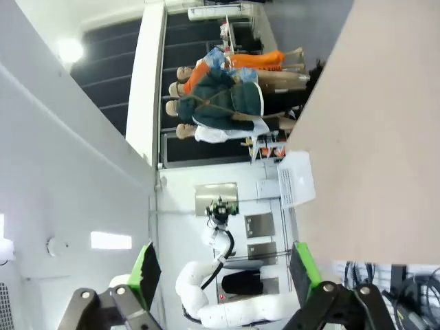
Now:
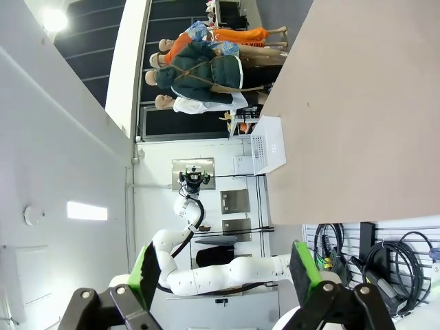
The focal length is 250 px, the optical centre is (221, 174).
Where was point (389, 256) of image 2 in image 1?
[420, 290]
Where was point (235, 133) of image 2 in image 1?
[257, 157]
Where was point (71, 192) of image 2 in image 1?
[95, 222]
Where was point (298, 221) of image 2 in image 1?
[329, 256]
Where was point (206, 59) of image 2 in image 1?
[226, 87]
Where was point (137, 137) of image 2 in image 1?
[159, 164]
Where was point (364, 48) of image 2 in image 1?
[397, 88]
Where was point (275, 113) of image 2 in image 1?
[302, 147]
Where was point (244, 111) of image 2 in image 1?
[265, 136]
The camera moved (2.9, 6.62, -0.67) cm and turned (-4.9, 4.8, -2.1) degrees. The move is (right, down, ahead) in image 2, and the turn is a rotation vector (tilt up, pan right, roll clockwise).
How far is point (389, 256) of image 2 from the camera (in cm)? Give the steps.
In image 1: (420, 290)
Lens distortion: too large to triangulate
Depth by eye ≈ 53.1 cm
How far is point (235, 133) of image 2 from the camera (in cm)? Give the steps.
In image 1: (257, 157)
Lens distortion: small
Without the rotation = (257, 157) rotated by (4.9, -4.8, 2.1) degrees = (237, 137)
Shift in y = 137 - 133 = 4 px, too small to triangulate
Depth by eye ≈ 389.8 cm
